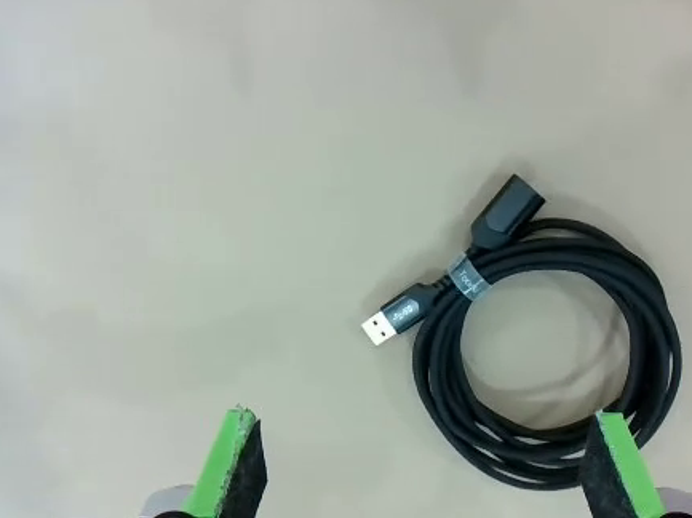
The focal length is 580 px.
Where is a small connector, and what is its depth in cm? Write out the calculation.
Location: (517, 202)
Endpoints: (477, 246), (530, 186)
Span in pixels = √((530 − 477)² + (246 − 186)²) = 80 px
Physical span ≈ 3.3 cm
Depth = focal length × physical span / span in pixels = 580 × 3.3 / 80 = 23.9 cm
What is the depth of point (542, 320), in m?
0.261
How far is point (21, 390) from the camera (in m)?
0.288
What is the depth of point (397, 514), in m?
0.299
